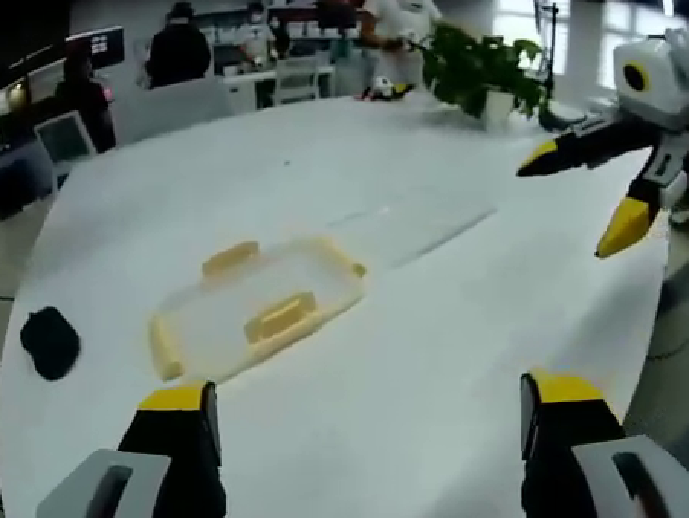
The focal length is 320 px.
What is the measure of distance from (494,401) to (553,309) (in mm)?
119

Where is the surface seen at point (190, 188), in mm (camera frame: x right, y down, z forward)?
(-261, -112, 492)

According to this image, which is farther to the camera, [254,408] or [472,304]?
[472,304]

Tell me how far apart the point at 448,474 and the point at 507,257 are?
0.24m

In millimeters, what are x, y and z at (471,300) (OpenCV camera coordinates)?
(112, 38, 272)

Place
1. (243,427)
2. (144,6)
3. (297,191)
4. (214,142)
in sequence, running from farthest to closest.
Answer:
(144,6) → (214,142) → (297,191) → (243,427)

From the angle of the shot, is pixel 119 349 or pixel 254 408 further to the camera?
pixel 119 349

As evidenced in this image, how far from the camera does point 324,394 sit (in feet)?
0.68

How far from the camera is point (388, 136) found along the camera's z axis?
0.69 metres

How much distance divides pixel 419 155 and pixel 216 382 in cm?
52.5

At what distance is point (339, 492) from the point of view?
0.496 ft

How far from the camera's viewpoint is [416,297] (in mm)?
281

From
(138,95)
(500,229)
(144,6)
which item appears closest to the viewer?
(500,229)

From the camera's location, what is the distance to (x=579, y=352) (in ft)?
0.69

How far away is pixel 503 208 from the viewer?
0.41m

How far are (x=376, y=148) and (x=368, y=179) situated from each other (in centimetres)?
16.0

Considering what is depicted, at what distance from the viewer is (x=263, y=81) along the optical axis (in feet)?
8.51

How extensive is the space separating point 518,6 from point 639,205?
19.185 ft

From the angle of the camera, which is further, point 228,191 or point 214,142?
point 214,142

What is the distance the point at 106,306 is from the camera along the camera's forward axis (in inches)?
10.52

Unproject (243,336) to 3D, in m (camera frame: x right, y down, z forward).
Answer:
(-0.082, 0.064, 0.249)

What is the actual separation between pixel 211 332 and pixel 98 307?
147 millimetres

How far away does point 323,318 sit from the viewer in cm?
25.7
